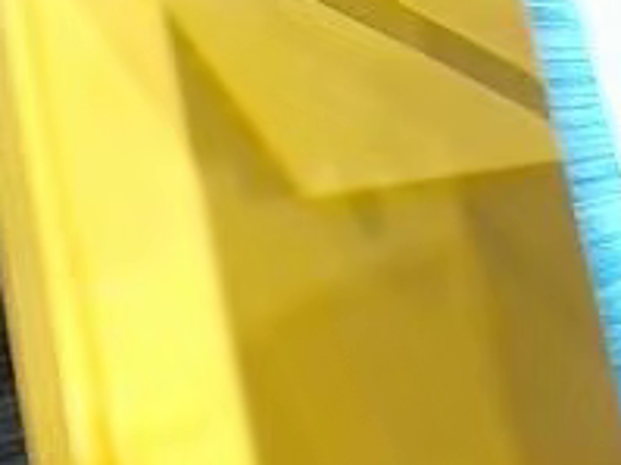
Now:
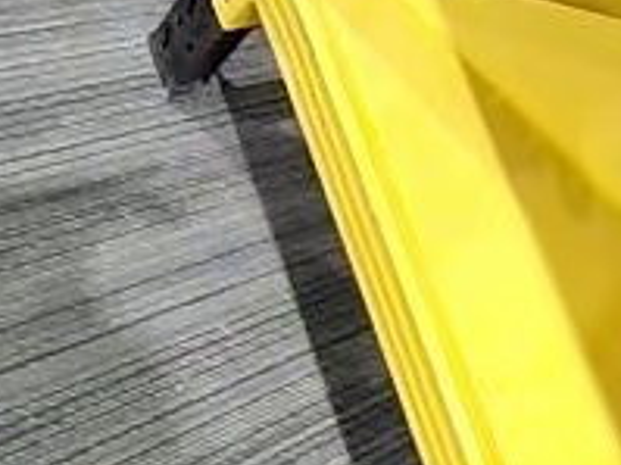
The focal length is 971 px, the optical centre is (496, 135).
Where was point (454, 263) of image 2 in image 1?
[106, 212]
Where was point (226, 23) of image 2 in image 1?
out of view
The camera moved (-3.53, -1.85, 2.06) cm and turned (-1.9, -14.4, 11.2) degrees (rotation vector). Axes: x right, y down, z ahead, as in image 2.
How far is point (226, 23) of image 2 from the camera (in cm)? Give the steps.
Match in image 1: out of view, so can't triangulate
Depth: about 54.7 cm
